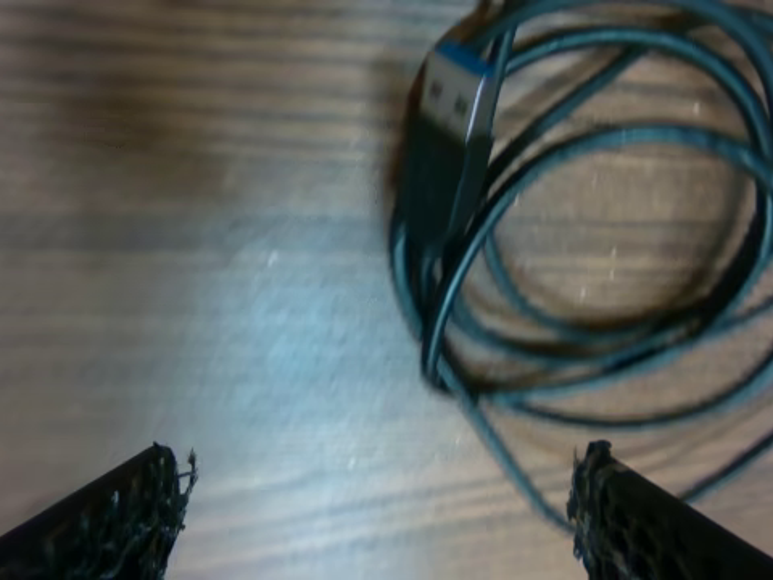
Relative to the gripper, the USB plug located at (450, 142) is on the right.
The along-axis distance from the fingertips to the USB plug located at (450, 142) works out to 2.6 cm.
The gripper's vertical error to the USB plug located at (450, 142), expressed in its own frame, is 5.5 cm up.
